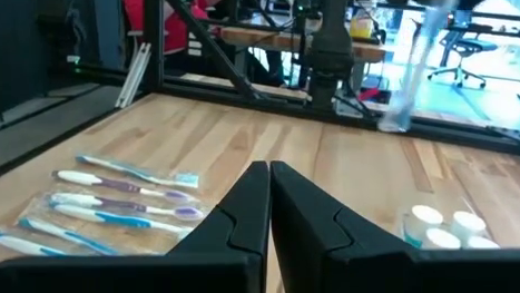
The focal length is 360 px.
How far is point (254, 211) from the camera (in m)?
0.073
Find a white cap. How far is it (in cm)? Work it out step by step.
Location: (439, 240)
Opposite edges: (424, 238), (458, 238)
Span in the image = 458 − 424 = 34 px
Real span ≈ 2.5 cm
Distance = focal length × real span ÷ span in the image = 360 × 2.5 ÷ 34 = 26.5 cm
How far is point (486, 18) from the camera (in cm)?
383.7
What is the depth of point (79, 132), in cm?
58.4
